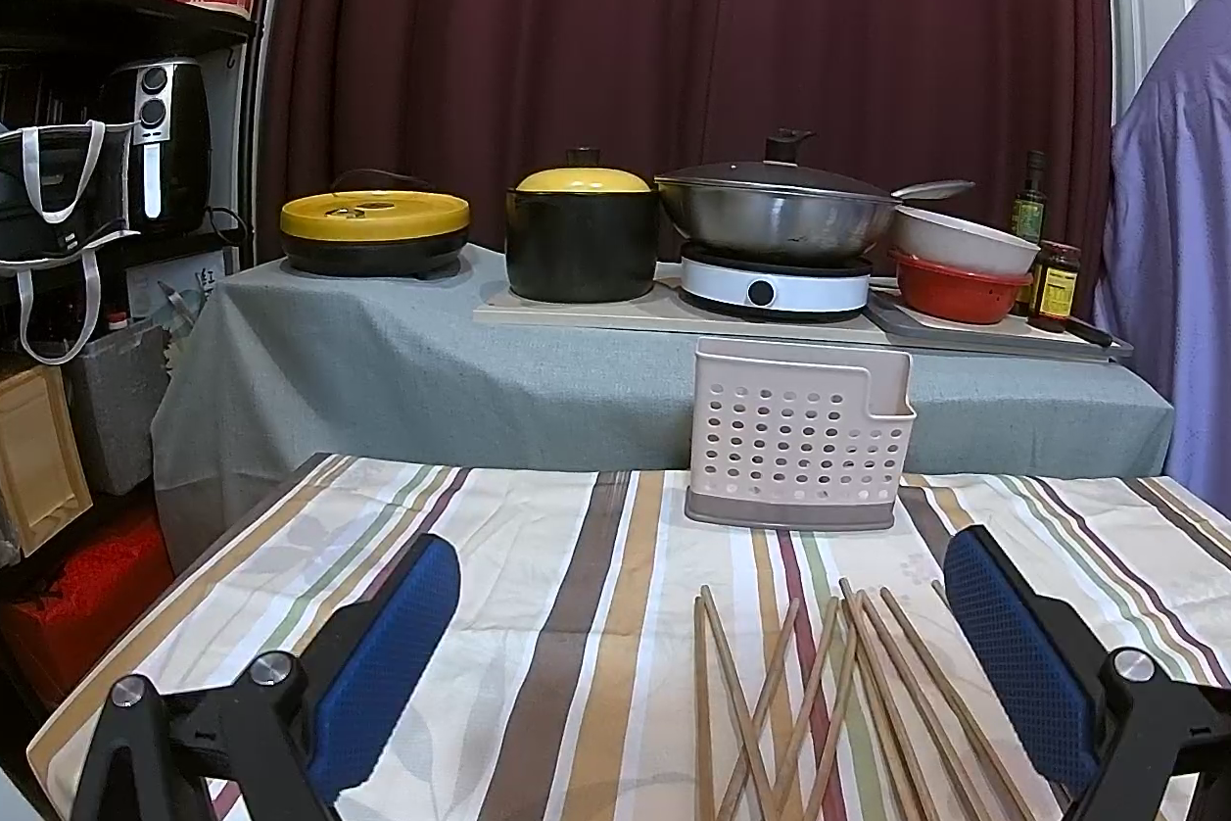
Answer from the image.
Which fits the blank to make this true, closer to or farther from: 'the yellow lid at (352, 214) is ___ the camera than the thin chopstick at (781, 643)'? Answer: farther from
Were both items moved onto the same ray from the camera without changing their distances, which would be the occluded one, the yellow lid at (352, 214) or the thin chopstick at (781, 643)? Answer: the yellow lid
